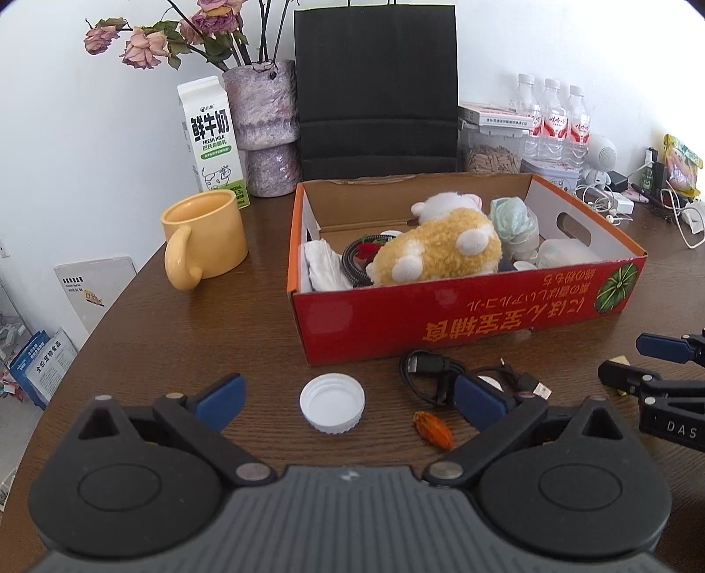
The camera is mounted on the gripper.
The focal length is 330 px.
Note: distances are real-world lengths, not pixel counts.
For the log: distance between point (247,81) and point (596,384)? approximately 58.7 cm
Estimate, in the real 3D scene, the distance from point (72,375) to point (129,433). approximately 29.5 cm
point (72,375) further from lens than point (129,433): yes
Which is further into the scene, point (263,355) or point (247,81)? point (247,81)
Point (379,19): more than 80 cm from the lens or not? no
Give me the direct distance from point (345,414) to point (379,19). approximately 53.3 cm
